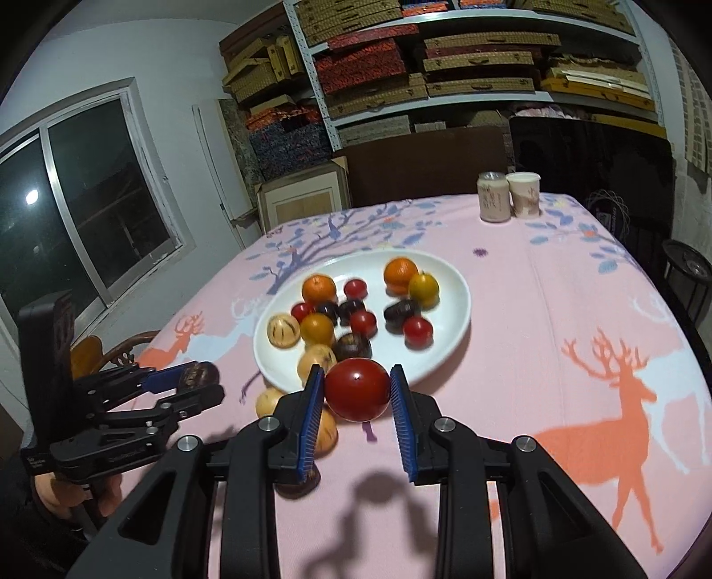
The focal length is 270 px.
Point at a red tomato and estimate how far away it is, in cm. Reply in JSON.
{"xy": [357, 390], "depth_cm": 11.1}
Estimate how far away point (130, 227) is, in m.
1.051
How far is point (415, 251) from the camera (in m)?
0.377
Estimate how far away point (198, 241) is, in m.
1.360
